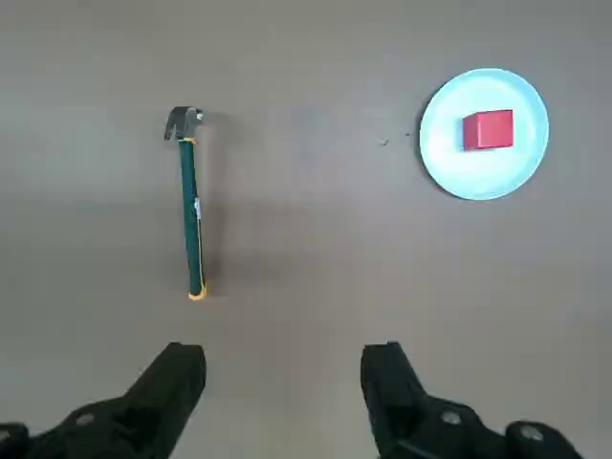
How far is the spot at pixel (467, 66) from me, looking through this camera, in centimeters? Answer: 52.7 cm
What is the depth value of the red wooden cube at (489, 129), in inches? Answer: 19.4 in
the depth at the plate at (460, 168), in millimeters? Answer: 545 mm
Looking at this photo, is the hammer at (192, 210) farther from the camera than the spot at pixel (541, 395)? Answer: no
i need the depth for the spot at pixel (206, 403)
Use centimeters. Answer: 61.9 cm
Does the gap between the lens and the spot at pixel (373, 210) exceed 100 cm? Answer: no
